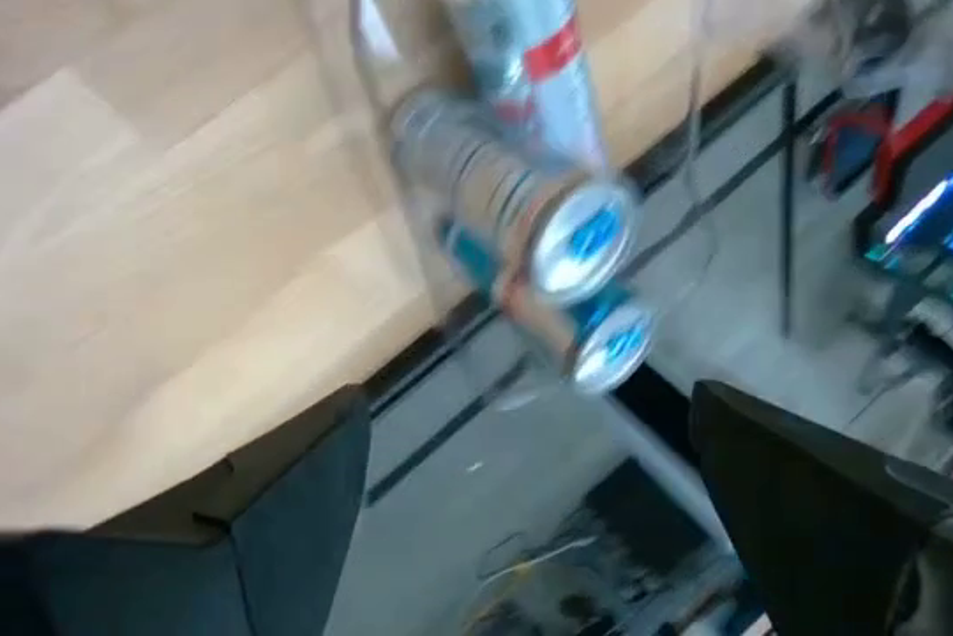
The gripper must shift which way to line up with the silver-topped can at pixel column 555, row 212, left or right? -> right
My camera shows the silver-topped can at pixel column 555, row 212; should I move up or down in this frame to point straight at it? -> up
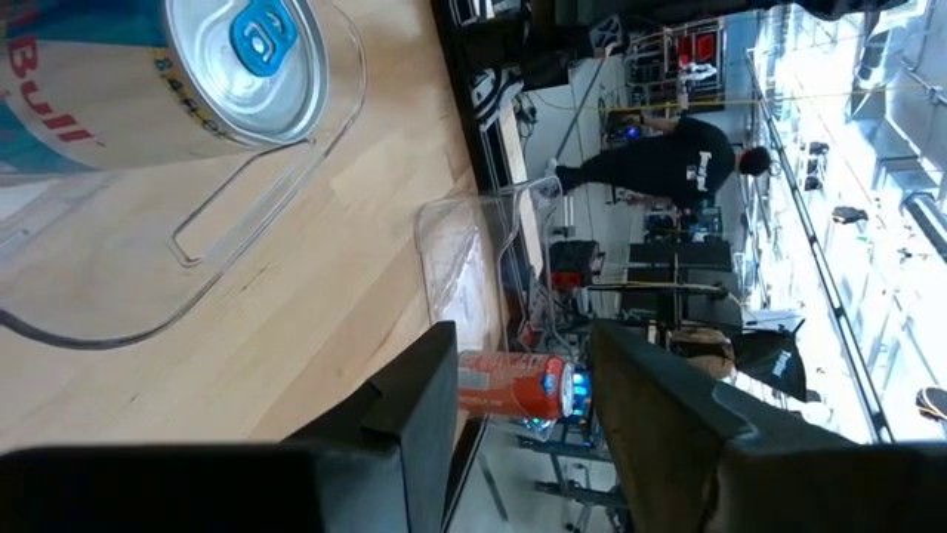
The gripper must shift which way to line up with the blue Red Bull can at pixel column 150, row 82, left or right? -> left
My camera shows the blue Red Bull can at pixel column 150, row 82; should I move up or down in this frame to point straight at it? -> up
